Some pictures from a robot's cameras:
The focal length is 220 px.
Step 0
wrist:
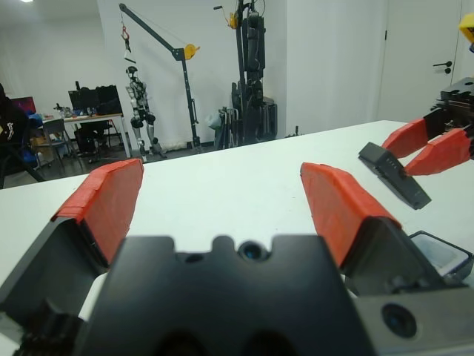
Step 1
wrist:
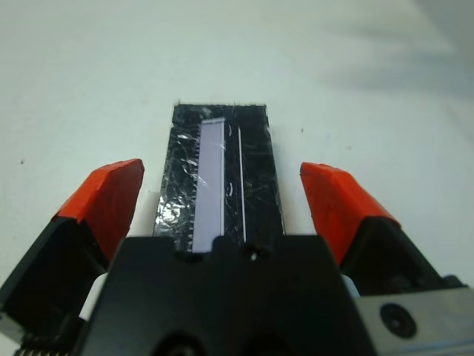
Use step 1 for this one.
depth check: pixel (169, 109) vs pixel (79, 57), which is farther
Pixel (79, 57).
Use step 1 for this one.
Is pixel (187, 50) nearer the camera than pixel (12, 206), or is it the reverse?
Pixel (12, 206).
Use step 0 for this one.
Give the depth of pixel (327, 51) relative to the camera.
2.42m.
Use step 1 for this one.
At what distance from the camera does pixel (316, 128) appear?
0.16m.
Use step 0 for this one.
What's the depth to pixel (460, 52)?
1.81m.
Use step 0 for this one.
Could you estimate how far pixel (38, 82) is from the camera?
2.95m.
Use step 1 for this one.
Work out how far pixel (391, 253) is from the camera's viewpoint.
0.07m.
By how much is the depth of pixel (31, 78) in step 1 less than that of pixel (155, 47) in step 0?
2.43m.
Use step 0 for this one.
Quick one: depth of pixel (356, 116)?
2.76m.
